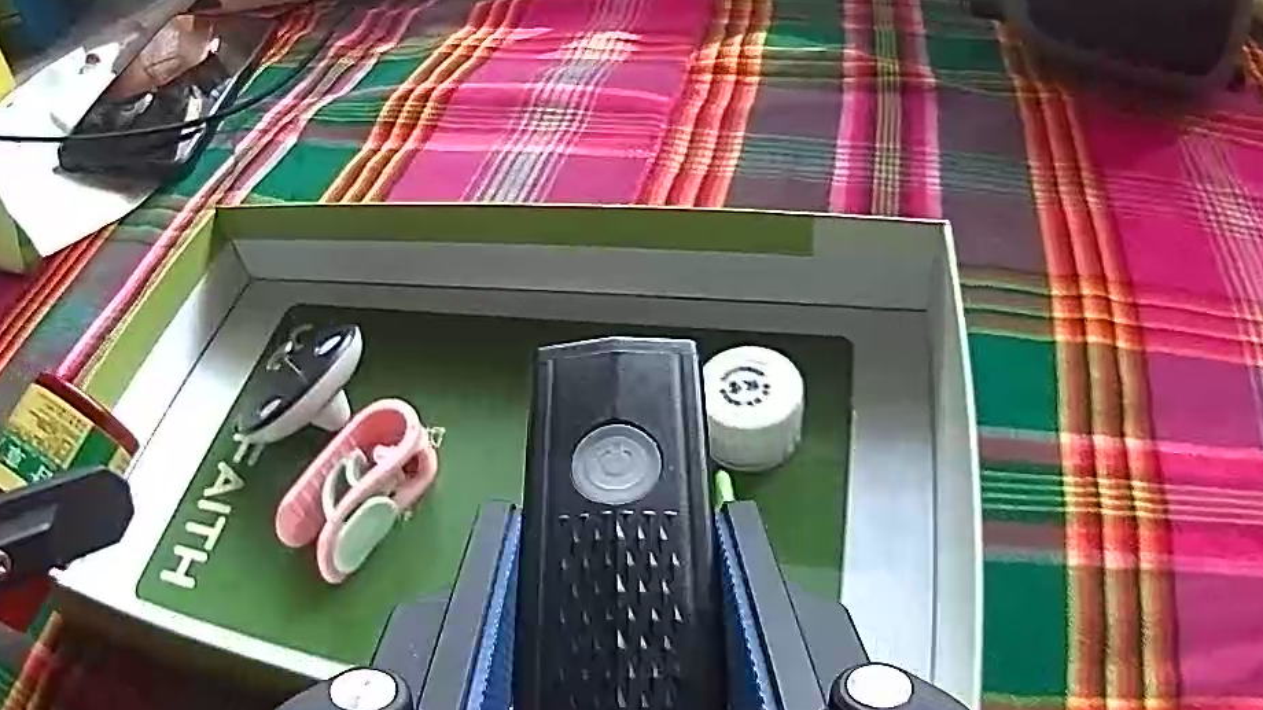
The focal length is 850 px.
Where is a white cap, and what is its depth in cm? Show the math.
Location: (752, 405)
Opposite edges: (750, 344), (760, 473)
Apparent size = sqrt((760 - 750)^2 + (473 - 344)^2) = 129 px
Physical size ≈ 3.2 cm
Depth = focal length * physical size / apparent size = 850 * 3.2 / 129 = 21.1 cm
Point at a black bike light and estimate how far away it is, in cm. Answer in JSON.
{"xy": [618, 508], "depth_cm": 11.4}
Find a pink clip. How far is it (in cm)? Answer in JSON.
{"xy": [354, 488], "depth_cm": 20.0}
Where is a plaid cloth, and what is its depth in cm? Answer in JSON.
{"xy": [1233, 426], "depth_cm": 19.4}
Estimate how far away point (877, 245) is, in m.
0.223
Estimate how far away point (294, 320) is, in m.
0.272
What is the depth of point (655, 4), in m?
0.405
